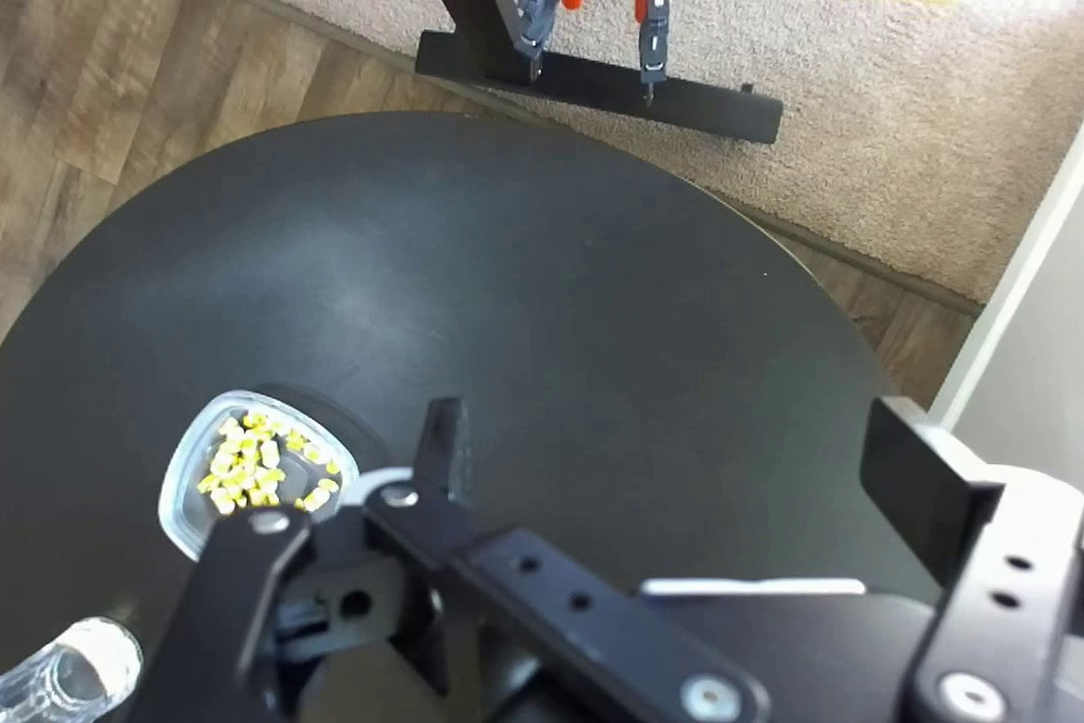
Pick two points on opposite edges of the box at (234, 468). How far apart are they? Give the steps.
Real span ≈ 18.5 cm
Opposite edges: (161, 492), (334, 436)
Span in pixels = √((334 - 161)² + (492 - 436)²) = 182 px
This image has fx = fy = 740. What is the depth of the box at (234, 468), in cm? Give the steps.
Depth = focal length · real span / span in pixels = 740 · 18.5 / 182 = 75.2 cm
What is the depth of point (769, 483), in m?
0.69
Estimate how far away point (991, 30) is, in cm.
135.0
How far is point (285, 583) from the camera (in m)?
0.10
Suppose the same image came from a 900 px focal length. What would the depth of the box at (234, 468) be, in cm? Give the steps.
Depth = focal length · real span / span in pixels = 900 · 18.5 / 182 = 91.5 cm
